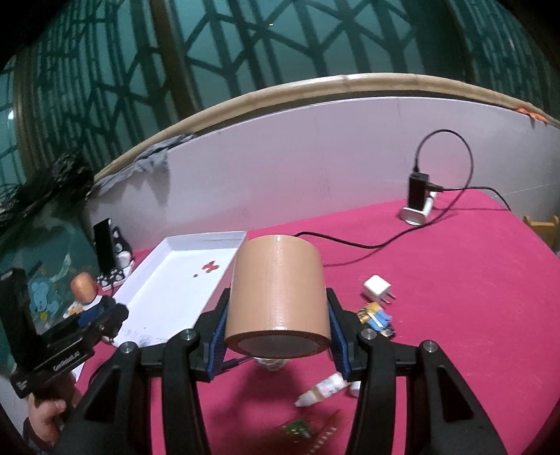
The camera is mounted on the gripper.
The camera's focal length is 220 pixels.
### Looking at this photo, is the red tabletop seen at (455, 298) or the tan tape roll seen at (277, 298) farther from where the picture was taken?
the red tabletop

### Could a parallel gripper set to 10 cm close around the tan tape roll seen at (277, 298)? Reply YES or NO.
YES

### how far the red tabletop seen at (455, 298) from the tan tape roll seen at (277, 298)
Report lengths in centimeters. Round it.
29 cm

